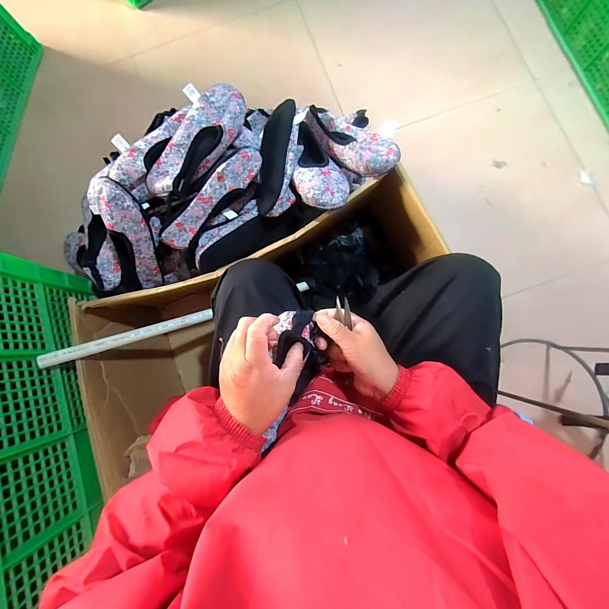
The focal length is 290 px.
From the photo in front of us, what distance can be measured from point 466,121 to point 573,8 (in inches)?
19.15

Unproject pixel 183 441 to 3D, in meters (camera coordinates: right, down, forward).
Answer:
(-0.124, 0.140, 0.299)

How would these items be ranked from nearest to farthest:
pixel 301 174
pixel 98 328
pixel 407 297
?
pixel 407 297 < pixel 301 174 < pixel 98 328

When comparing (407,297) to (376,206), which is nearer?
(407,297)

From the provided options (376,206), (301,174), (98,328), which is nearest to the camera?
(301,174)

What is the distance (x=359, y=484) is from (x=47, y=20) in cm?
172.1

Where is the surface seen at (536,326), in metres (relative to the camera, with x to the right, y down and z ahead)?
(0.777, 0.073, 0.976)

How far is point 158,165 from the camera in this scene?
0.570 meters

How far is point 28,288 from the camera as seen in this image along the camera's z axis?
0.568 m

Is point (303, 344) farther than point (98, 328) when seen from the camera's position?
No

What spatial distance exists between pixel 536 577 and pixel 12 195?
1.594 meters

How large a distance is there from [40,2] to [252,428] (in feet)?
5.413

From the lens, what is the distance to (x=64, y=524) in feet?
1.605

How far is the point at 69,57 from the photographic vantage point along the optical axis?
3.326 feet

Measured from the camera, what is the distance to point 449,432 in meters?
0.332

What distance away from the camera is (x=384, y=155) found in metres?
0.560

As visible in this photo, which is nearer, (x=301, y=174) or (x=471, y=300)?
(x=471, y=300)

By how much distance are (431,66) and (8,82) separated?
1.367 meters

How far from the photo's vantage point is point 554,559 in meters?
0.171

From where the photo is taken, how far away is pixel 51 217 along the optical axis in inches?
45.82

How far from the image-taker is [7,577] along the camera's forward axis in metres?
0.399

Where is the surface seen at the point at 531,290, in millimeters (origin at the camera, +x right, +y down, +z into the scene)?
(762, -47, 979)

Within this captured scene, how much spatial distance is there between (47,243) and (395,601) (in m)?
1.552
